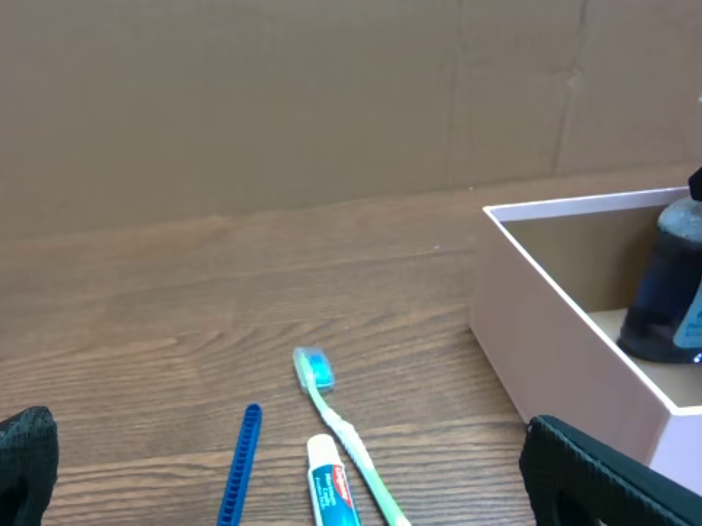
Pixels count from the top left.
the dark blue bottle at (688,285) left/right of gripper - right
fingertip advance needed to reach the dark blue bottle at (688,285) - 7 inches
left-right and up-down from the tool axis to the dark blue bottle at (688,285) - right 10 inches, down 3 inches
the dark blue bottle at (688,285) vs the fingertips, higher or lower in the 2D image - higher
